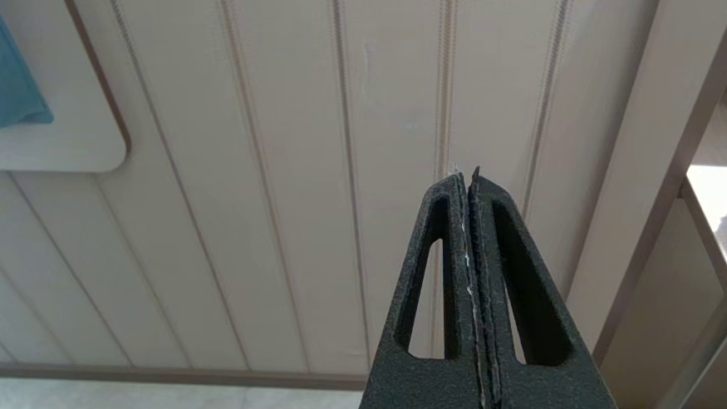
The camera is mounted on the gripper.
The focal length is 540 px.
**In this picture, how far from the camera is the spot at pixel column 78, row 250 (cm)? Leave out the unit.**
83.7

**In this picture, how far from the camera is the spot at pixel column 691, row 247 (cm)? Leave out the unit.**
67.7

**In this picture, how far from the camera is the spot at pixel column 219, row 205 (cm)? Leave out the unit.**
74.5

